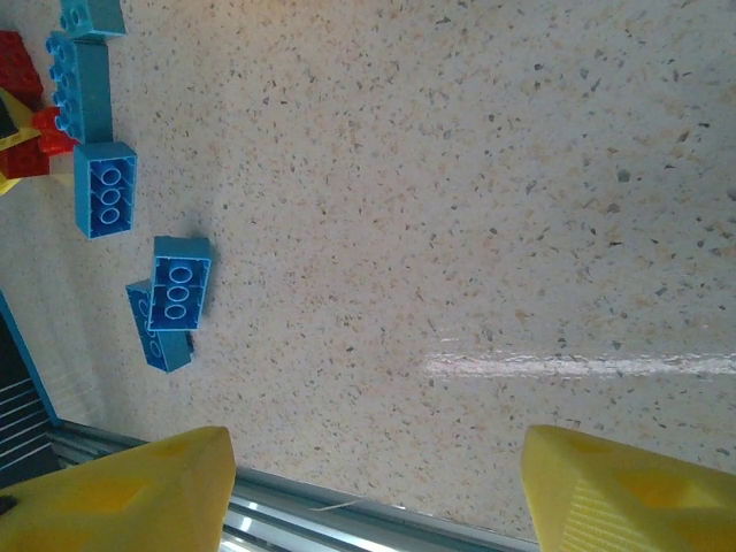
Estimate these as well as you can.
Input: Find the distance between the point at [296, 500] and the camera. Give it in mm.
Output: 324
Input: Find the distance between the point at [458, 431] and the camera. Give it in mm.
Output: 210
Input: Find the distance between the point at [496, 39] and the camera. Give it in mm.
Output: 148
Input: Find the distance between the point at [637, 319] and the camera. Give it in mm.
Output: 149
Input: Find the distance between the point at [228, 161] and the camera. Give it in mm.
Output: 248
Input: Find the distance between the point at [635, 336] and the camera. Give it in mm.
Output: 151
